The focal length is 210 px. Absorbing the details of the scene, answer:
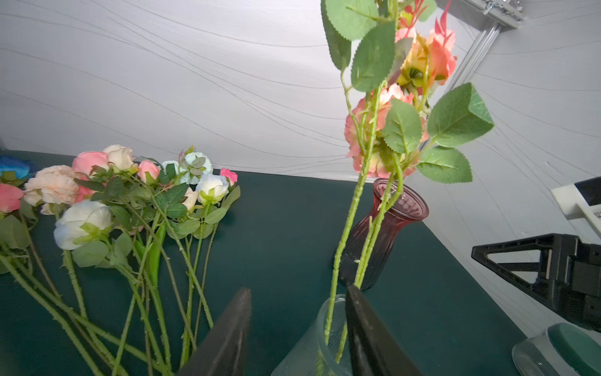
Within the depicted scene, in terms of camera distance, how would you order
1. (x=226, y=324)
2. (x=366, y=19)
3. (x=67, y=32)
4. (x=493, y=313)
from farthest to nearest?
(x=493, y=313) > (x=67, y=32) > (x=366, y=19) > (x=226, y=324)

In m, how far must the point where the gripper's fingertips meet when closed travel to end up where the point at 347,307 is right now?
0.022

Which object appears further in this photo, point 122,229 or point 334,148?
point 334,148

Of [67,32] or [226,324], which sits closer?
[226,324]

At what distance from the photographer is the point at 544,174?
0.496m

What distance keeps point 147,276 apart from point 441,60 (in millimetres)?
455

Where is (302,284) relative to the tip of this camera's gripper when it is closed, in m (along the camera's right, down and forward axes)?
(0.010, 0.142, 0.329)

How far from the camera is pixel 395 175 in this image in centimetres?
17.2

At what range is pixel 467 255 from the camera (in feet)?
2.065

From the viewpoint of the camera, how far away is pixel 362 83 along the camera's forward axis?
0.143 meters

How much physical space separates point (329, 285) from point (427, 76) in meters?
0.395

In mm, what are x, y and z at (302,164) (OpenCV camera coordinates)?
(17, -56, 723)

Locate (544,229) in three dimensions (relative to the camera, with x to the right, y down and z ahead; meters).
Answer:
(0.576, 0.104, 0.489)

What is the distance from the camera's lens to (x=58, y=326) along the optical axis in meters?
0.279

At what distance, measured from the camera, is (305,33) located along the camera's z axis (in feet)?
1.668

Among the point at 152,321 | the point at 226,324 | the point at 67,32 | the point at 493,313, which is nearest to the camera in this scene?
the point at 226,324

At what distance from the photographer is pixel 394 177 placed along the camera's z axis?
0.570ft

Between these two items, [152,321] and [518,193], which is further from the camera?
[518,193]

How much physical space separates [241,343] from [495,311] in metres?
0.702

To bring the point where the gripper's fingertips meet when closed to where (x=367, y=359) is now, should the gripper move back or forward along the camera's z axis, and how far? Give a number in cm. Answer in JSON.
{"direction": "back", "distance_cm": 2.3}

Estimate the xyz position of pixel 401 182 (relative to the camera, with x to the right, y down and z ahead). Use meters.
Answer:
(0.084, 0.000, 0.168)

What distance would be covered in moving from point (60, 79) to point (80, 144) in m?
0.145

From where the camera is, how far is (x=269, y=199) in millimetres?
594

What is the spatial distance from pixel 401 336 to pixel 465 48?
761 millimetres

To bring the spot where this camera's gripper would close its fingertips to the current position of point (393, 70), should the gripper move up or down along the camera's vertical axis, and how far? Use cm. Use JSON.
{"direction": "up", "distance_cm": 11.8}

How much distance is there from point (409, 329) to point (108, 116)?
0.801m

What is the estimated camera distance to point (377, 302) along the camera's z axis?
0.438 m
